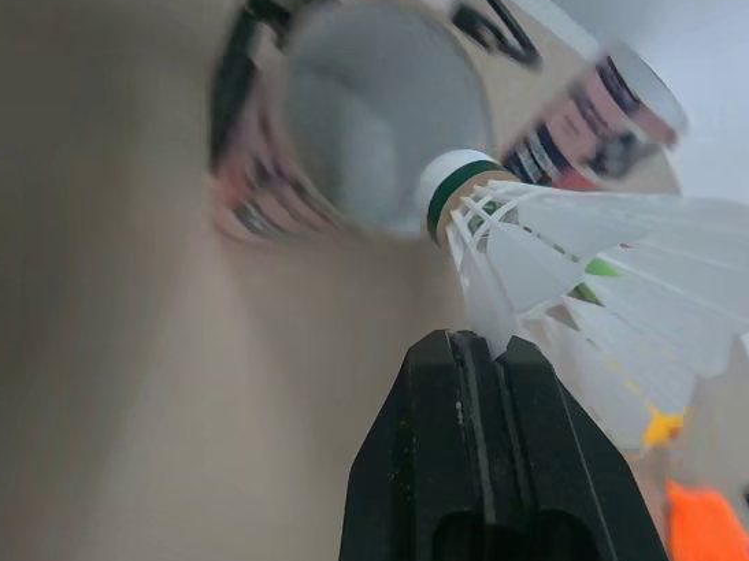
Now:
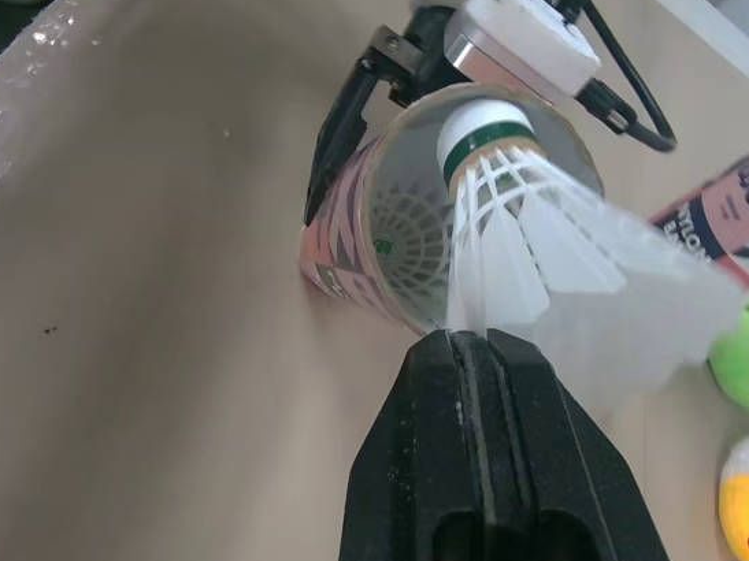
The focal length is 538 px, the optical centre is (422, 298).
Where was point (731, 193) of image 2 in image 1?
[569, 114]
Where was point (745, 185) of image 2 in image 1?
[579, 105]
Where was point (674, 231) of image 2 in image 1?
[527, 155]
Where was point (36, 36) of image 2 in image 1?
out of view
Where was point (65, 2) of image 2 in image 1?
out of view
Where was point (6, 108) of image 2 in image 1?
out of view
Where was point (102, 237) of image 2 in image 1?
out of view
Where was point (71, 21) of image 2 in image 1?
out of view
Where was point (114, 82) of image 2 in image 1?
out of view
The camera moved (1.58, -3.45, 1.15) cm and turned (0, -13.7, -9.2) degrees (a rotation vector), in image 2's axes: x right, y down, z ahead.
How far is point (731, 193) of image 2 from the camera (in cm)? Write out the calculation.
Match in image 1: (569, 114)
Lens distortion: small
With the camera's turn undone = (569, 114) rotated by (0, 13.7, 9.2) degrees = (752, 134)
Parallax in y = 134 − 193 = -59 px
Pixels from centre = 134 − 298 = -164 px
Depth = (focal length × move down − pixels from centre × move ahead) / parallax = (538 × (-3.45) − (-164) × 1.15) / (-59) = (-1856.1 − (-188.6)) / (-59) = -1667.5 / (-59) = 28.3 cm
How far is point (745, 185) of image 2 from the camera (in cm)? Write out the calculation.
Match in image 1: (579, 105)
Lens distortion: small
With the camera's turn undone = (579, 105) rotated by (0, 13.7, 9.2) degrees = (766, 125)
Parallax in y = 125 − 185 = -60 px
Pixels from centre = 125 − 298 = -173 px
Depth = (focal length × move down − pixels from centre × move ahead) / parallax = (538 × (-3.45) − (-173) × 1.15) / (-60) = (-1856.1 − (-198.95)) / (-60) = -1657.15 / (-60) = 27.6 cm
